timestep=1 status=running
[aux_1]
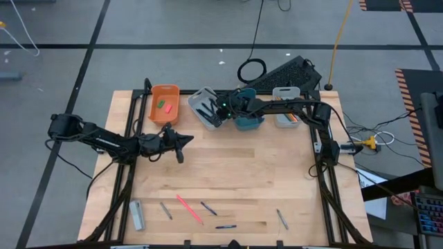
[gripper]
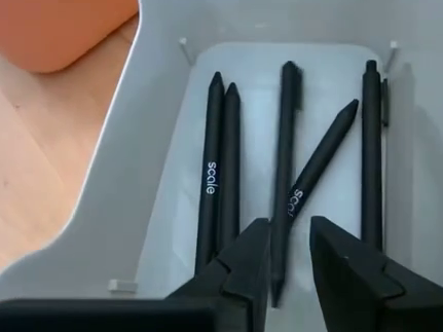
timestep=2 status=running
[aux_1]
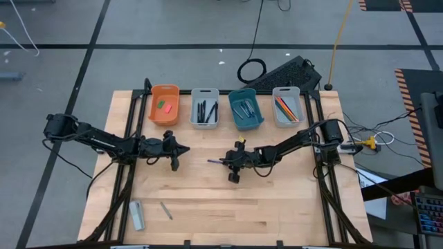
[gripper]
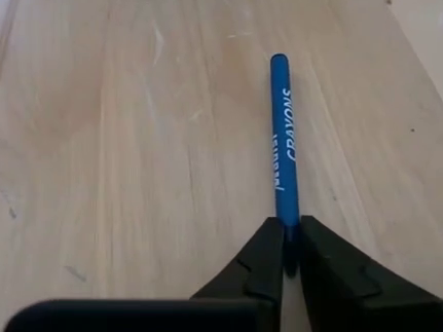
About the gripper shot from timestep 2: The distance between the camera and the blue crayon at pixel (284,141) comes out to 11 centimetres.
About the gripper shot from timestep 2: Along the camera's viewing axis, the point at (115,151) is 13 centimetres out.
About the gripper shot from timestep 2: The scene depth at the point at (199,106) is 13 centimetres.
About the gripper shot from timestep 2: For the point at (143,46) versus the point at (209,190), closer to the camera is the point at (209,190).
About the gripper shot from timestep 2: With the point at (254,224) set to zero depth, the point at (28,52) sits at 5 centimetres.
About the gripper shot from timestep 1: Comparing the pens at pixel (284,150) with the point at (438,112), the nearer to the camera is the point at (438,112).
